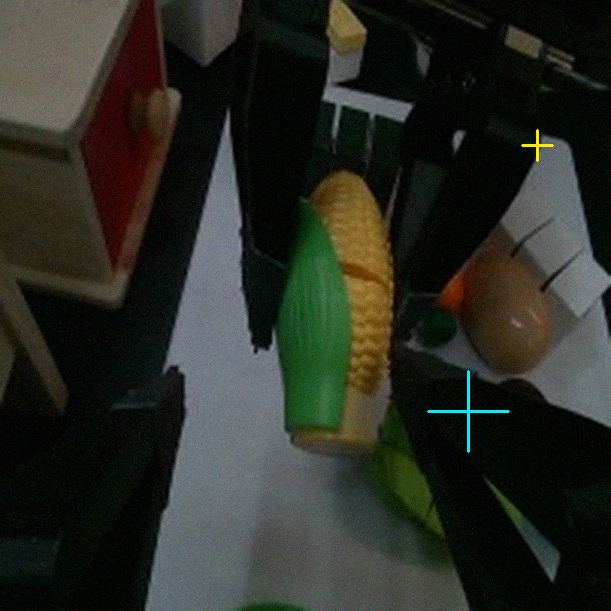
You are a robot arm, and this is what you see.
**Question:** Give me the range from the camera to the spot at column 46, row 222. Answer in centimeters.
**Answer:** roughly 22.9 cm

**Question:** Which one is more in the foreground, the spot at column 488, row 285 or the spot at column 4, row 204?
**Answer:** the spot at column 4, row 204

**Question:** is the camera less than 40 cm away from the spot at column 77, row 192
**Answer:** yes

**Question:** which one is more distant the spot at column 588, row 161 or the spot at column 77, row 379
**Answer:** the spot at column 588, row 161

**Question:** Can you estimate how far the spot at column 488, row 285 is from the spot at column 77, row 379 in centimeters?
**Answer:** roughly 22.2 cm

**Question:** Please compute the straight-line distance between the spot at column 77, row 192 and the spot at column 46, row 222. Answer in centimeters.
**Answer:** roughly 2.9 cm

